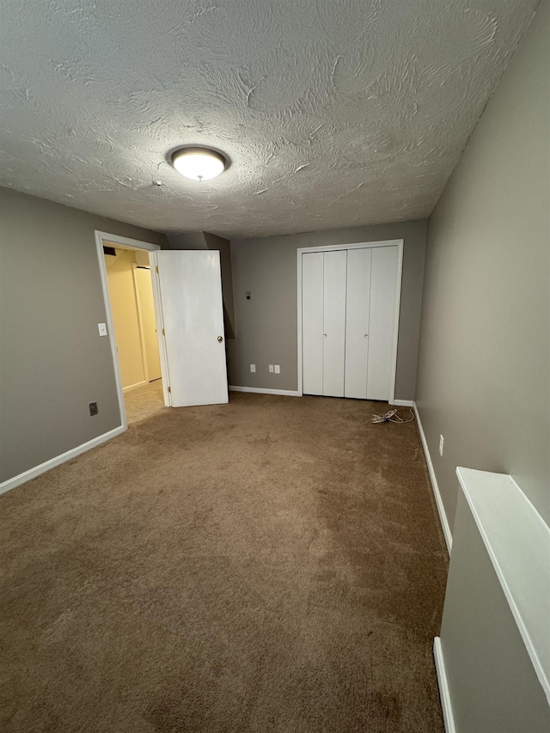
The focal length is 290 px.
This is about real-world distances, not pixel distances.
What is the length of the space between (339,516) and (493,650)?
124 centimetres

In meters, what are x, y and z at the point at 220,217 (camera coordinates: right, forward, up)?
(-0.55, 2.92, 1.51)

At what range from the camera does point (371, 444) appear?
8.93 feet

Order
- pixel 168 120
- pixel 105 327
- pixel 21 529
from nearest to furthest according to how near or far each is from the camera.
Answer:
pixel 168 120 < pixel 21 529 < pixel 105 327

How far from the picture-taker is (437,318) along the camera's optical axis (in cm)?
222

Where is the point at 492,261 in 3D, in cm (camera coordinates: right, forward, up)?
(86, 113, 41)

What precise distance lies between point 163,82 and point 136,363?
14.0 ft

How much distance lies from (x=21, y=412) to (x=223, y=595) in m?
2.08

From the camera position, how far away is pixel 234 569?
4.93 ft

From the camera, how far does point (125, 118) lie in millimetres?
1309

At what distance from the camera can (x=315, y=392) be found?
4113 millimetres

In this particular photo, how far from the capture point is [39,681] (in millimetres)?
1075

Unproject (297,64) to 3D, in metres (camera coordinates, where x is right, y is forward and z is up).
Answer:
(0.08, 1.03, 1.09)

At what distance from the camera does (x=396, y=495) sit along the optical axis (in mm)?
2023

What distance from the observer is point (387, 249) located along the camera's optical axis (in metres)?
3.41

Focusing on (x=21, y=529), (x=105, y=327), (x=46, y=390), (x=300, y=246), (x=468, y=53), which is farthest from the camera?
(x=300, y=246)

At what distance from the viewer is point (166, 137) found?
1.47 m

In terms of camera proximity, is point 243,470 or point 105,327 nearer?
point 243,470

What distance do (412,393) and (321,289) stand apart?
1.76m

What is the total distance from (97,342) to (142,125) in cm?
207

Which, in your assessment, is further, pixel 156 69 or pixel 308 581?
pixel 308 581

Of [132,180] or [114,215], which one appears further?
[114,215]

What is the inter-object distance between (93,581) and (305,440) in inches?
74.6
